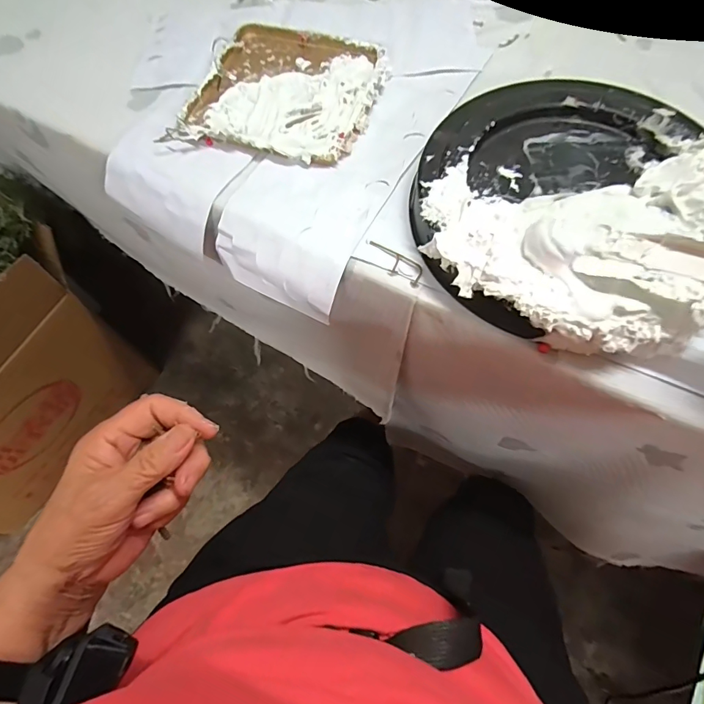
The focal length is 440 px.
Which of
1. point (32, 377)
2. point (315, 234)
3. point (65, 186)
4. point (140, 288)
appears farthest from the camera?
point (140, 288)

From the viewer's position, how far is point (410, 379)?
1.720 ft

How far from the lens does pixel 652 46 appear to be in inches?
20.80

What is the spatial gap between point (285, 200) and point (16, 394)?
0.69m

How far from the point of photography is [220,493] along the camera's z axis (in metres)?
1.03

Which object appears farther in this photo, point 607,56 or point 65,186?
point 65,186

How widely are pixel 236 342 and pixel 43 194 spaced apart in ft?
1.79

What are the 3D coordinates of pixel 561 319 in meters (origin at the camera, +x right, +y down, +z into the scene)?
(0.157, -0.025, 0.334)

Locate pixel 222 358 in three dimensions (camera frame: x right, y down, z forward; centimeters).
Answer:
(-34.3, 1.7, 117.9)

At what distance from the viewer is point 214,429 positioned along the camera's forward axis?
0.916 feet

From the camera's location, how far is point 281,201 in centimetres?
44.5

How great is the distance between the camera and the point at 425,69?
20.71 inches

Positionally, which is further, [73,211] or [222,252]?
[73,211]

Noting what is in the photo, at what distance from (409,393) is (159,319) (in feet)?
2.56

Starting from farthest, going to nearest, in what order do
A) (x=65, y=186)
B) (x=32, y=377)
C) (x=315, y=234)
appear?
1. (x=32, y=377)
2. (x=65, y=186)
3. (x=315, y=234)

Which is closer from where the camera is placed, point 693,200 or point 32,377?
point 693,200

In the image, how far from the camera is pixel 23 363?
78.9 centimetres

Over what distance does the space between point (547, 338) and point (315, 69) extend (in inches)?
16.47

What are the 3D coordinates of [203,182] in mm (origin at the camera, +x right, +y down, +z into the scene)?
(-155, -177, 464)

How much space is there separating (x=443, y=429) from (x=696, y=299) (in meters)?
0.34

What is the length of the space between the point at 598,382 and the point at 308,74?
463mm

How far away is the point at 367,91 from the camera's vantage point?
1.586ft

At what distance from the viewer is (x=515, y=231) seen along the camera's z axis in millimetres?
364
